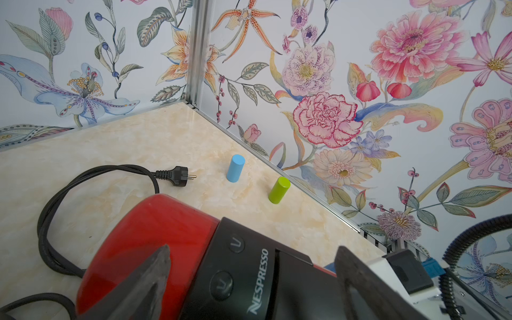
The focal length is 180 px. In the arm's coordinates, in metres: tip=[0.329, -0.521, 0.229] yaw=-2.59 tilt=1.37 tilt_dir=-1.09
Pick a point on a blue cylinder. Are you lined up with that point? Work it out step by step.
Blue cylinder: at (237, 163)
Spot straight below the gripper: (245, 268)
Offset right in the image ≈ 0.016 m (measured parallel to the ground, though from here the point appears left of the landing spot)
Offset up in the image ≈ 0.242 m
Image right, in the arm's axes = (cos(yaw), sin(yaw)) = (cos(-2.59), sin(-2.59)) = (-0.852, -0.524)
Image up, in the arm's axes = (-sin(yaw), cos(yaw)) = (0.524, -0.852)
Move = offset right × image right + offset up × image up = 0.016 × (-0.852, -0.524) + 0.242 × (0.524, -0.852) = (0.113, -0.215) m
Goal = tip + move = (0.329, -0.521) + (0.113, -0.215) = (0.442, -0.736) m
Distance to move = √(0.113² + (-0.215)²) = 0.243 m
Lined up (within 0.02 m)? 0.243 ≥ 0.02, so no
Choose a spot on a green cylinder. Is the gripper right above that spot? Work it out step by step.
Green cylinder: at (281, 186)
Spot straight below the gripper: (245, 268)
Offset right in the image ≈ 0.116 m
Offset up in the image ≈ 0.216 m
Image right, in the arm's axes = (cos(yaw), sin(yaw)) = (cos(-2.59), sin(-2.59)) = (-0.852, -0.524)
Image up, in the arm's axes = (-sin(yaw), cos(yaw)) = (0.524, -0.852)
Move = offset right × image right + offset up × image up = 0.116 × (-0.852, -0.524) + 0.216 × (0.524, -0.852) = (0.014, -0.245) m
Goal = tip + move = (0.329, -0.521) + (0.014, -0.245) = (0.343, -0.766) m
Distance to move = √(0.014² + (-0.245)²) = 0.245 m
Lined up (within 0.02 m)? 0.245 ≥ 0.02, so no
